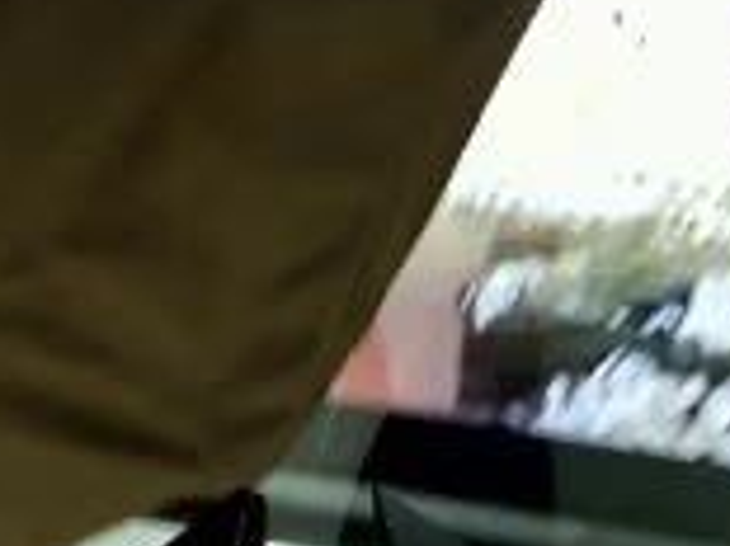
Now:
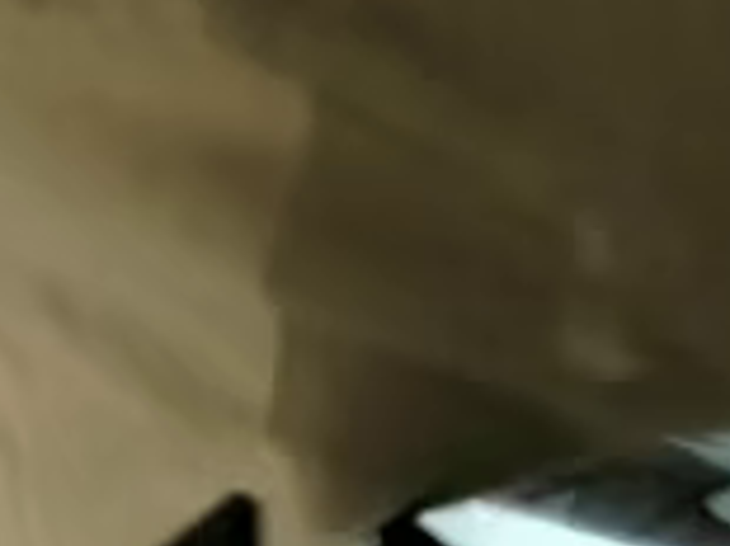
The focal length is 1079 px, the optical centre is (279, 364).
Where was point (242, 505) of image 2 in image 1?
on the gripper
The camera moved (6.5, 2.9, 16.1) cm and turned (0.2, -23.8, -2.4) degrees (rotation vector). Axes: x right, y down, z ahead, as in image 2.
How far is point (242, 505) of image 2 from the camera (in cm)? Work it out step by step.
Same point in image 1: it moves with the camera, so can't triangulate
Depth ~ 15.5 cm
